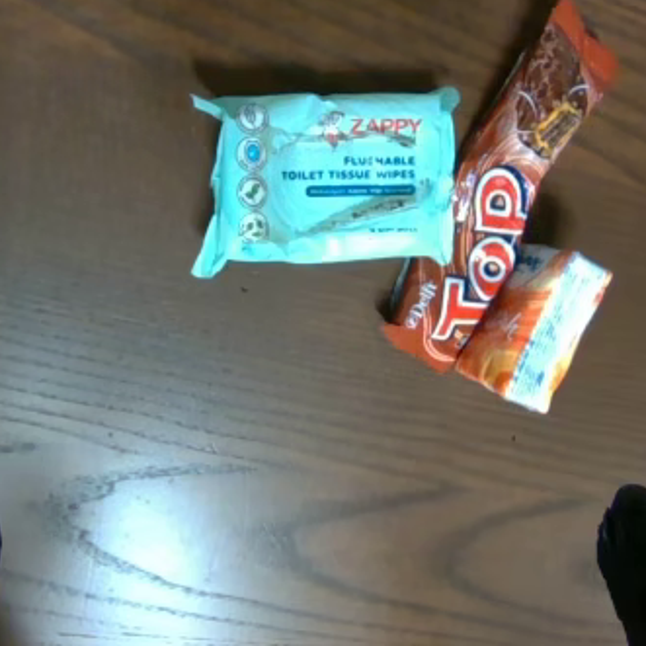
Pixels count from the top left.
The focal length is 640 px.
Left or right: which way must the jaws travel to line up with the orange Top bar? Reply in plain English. Easy: right.
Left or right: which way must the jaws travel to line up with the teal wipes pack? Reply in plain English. Easy: right.
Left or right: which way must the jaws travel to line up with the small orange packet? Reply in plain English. Easy: right.
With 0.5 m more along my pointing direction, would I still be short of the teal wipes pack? no
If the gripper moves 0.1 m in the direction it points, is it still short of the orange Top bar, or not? yes
